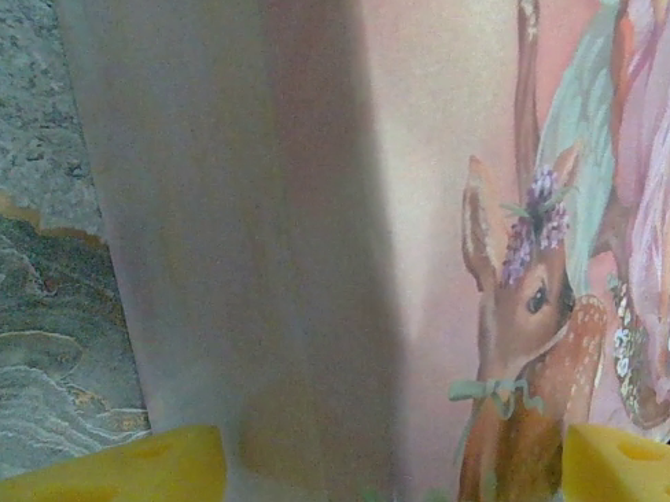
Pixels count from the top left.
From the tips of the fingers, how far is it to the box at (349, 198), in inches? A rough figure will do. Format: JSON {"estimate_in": 2}
